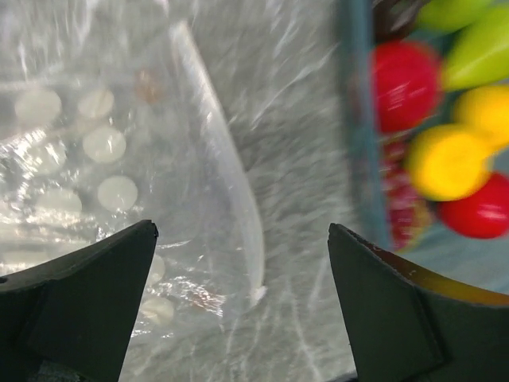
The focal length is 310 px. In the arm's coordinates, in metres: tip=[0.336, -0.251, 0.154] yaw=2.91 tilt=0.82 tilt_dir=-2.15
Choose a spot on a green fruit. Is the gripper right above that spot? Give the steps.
Green fruit: pixel (448, 16)
Going straight down, the gripper lands at: (195, 194)
Offset right in the picture: about 0.214 m
Offset up in the picture: about 0.158 m
Picture right, in the arm's axes = (cos(yaw), sin(yaw)) = (cos(2.91), sin(2.91)) = (-0.973, 0.230)
Picture up, in the arm's axes = (-sin(yaw), cos(yaw)) = (-0.230, -0.973)
Move = offset right * picture right + offset up * picture up = 0.214 * (-0.973, 0.230) + 0.158 * (-0.230, -0.973) = (-0.245, -0.105) m
New position = tip + move = (0.336, -0.251) + (-0.245, -0.105) = (0.091, -0.356) m
Distance to move = sqrt((-0.245)^2 + (-0.105)^2) = 0.267 m
Lined up (within 0.02 m)? 0.267 >= 0.02, so no
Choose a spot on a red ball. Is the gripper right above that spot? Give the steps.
Red ball: pixel (407, 65)
Going straight down, the gripper lands at: (195, 194)
Offset right in the picture: about 0.158 m
Offset up in the picture: about 0.107 m
Picture right, in the arm's axes = (cos(yaw), sin(yaw)) = (cos(2.91), sin(2.91)) = (-0.973, 0.230)
Picture up, in the arm's axes = (-sin(yaw), cos(yaw)) = (-0.230, -0.973)
Move = offset right * picture right + offset up * picture up = 0.158 * (-0.973, 0.230) + 0.107 * (-0.230, -0.973) = (-0.178, -0.068) m
New position = tip + move = (0.336, -0.251) + (-0.178, -0.068) = (0.158, -0.319) m
Distance to move = sqrt((-0.178)^2 + (-0.068)^2) = 0.191 m
Lined up (within 0.02 m)? 0.191 >= 0.02, so no
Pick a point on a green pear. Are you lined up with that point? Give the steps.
Green pear: pixel (475, 61)
Going straight down, the gripper lands at: (195, 194)
Offset right in the picture: about 0.263 m
Offset up in the picture: about 0.127 m
Picture right, in the arm's axes = (cos(yaw), sin(yaw)) = (cos(2.91), sin(2.91)) = (-0.973, 0.230)
Picture up, in the arm's axes = (-sin(yaw), cos(yaw)) = (-0.230, -0.973)
Move = offset right * picture right + offset up * picture up = 0.263 * (-0.973, 0.230) + 0.127 * (-0.230, -0.973) = (-0.285, -0.063) m
New position = tip + move = (0.336, -0.251) + (-0.285, -0.063) = (0.051, -0.314) m
Distance to move = sqrt((-0.285)^2 + (-0.063)^2) = 0.292 m
Lined up (within 0.02 m)? 0.292 >= 0.02, so no
